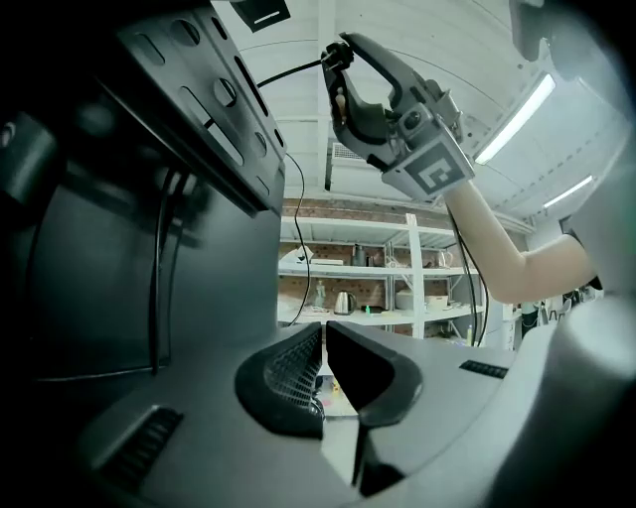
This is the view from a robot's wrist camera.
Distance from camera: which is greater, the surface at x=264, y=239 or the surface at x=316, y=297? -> the surface at x=316, y=297
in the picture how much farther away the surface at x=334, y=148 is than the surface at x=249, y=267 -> 1.19 m
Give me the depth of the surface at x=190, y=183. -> 0.14 m
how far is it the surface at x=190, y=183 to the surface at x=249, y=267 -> 0.16 m
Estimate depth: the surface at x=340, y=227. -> 1.49 m
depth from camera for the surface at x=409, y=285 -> 1.28 m
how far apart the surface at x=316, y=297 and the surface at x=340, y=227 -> 0.79 m
